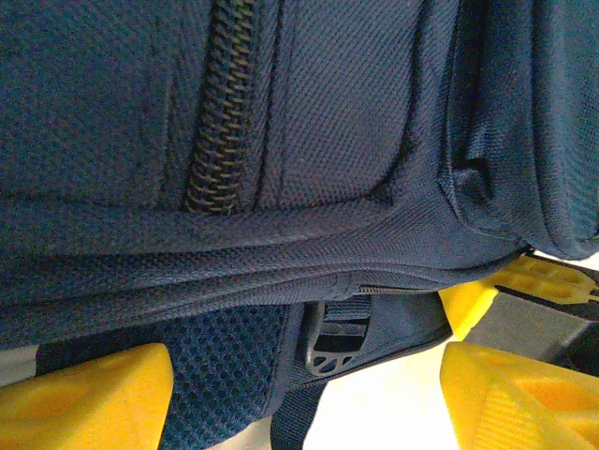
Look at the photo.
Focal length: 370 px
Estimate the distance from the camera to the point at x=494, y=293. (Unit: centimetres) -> approx. 16.0 centimetres
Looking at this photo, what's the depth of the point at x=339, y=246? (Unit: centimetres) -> approx. 9.5 centimetres
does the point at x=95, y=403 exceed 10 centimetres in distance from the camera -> no
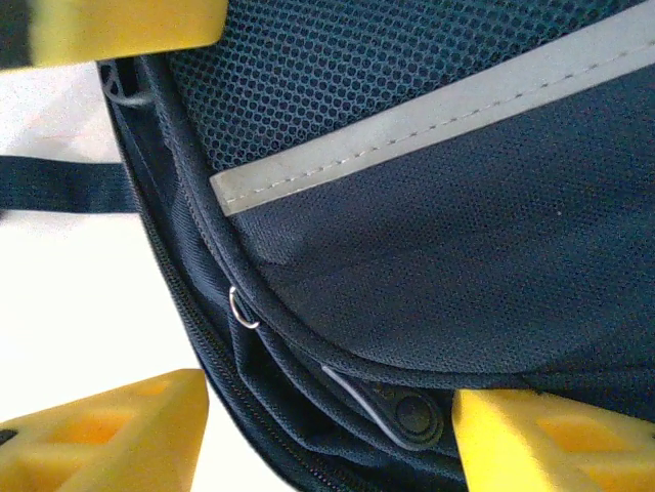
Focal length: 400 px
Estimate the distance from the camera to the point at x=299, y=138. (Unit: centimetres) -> approx. 8.7 centimetres
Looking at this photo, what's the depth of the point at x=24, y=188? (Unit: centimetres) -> approx. 19.4 centimetres
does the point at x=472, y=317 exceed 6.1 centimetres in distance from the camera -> yes
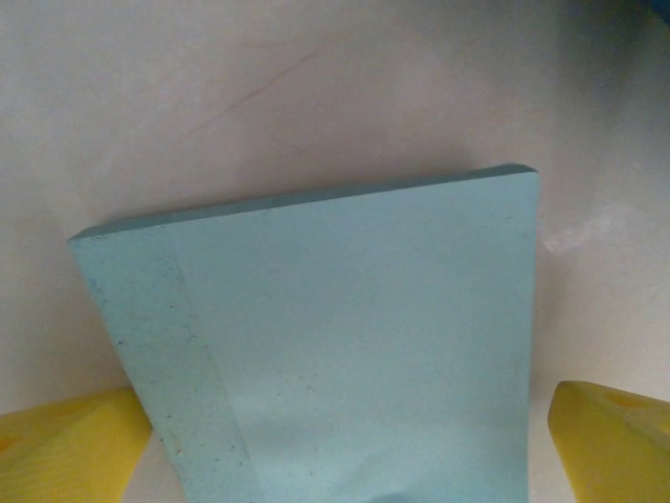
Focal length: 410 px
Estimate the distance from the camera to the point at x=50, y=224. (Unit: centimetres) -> approx. 7.7 centimetres
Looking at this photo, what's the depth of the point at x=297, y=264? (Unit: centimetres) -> approx. 7.1 centimetres
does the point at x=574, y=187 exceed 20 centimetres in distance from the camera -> no
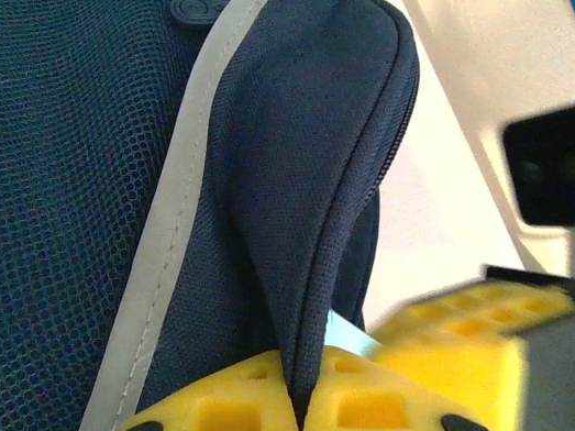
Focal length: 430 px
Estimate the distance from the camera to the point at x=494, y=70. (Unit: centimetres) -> approx. 49.2 centimetres
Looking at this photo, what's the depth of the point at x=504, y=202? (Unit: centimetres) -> approx. 55.7 centimetres
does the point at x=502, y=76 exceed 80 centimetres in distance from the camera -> no
